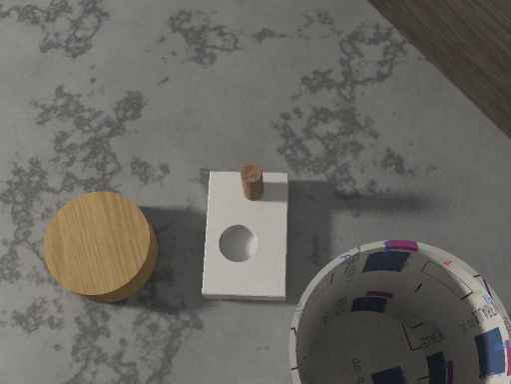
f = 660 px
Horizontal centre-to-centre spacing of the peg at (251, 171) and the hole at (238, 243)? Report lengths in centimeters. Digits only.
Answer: 3.0
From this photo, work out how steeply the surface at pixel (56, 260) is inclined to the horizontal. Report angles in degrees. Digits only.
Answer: 0
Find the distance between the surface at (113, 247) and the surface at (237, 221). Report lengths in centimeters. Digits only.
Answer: 6.6
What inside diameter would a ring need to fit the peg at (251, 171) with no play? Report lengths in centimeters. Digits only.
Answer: 1.1
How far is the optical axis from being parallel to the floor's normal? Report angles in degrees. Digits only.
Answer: 20
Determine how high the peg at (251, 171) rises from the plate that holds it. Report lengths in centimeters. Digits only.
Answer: 2.9
